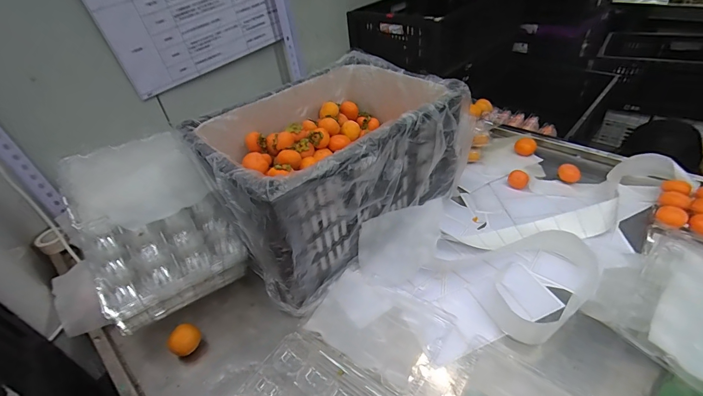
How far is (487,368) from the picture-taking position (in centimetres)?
52.8

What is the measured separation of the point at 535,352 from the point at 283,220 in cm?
46.5

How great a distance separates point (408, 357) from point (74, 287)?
0.617 metres

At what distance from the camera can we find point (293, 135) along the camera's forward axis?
0.769m

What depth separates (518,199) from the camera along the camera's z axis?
827 mm

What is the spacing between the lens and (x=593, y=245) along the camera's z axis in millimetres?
697

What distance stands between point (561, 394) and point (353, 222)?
16.15 inches

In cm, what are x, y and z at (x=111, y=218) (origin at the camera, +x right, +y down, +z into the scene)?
(-43.0, 3.7, 61.1)

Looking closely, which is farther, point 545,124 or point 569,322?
point 545,124

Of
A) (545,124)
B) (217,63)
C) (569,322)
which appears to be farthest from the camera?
(545,124)

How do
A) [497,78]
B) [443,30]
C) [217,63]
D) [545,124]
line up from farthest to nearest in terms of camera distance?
[497,78], [545,124], [443,30], [217,63]

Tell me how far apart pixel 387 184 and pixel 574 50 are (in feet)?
4.744

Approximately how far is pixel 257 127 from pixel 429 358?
0.587 metres

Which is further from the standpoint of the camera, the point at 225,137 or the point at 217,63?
the point at 217,63

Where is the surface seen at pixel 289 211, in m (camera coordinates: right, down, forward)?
(-0.092, 0.020, 0.504)

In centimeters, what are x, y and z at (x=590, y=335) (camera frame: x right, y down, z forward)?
(39.1, 22.5, 55.7)

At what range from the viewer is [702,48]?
165.7 centimetres

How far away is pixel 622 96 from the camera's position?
1.591 meters

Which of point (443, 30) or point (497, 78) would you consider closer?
point (443, 30)

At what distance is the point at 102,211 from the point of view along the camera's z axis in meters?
0.600

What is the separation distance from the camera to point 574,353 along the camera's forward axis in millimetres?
547

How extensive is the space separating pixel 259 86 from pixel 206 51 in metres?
0.230

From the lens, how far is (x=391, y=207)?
0.735 meters
